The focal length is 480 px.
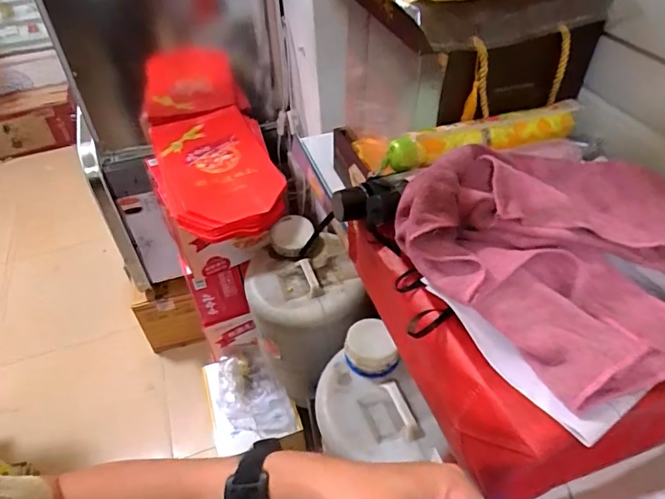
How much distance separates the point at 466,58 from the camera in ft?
1.804

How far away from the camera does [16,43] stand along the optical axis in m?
2.257

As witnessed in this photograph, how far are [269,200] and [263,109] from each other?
1.731 ft

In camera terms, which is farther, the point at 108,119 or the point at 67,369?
the point at 67,369

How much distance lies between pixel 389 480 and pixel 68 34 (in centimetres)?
103.3

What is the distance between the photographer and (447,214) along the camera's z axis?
44.6 cm

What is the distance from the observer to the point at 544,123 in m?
0.588

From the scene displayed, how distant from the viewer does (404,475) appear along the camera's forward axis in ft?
1.051

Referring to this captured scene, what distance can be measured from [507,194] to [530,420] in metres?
0.199

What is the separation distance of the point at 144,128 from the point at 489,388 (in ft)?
3.640

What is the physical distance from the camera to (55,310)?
1917mm

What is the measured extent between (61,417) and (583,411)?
1.803m

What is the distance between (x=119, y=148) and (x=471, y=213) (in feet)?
3.476

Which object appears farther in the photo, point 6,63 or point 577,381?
point 6,63

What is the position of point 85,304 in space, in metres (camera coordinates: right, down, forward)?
(-0.989, 0.218, 1.935)

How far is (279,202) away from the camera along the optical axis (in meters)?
1.070

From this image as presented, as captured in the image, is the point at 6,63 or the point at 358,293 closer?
the point at 358,293

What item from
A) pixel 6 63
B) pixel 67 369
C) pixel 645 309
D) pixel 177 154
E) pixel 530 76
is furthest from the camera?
pixel 6 63

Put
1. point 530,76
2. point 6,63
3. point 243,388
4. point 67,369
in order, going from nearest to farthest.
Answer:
1. point 530,76
2. point 243,388
3. point 67,369
4. point 6,63

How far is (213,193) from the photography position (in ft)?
3.486

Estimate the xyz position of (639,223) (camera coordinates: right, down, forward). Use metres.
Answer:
(0.313, -0.026, 0.494)

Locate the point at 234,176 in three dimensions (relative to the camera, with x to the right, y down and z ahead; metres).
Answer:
(-0.225, -0.170, 1.116)

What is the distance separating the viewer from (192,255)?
1136 mm
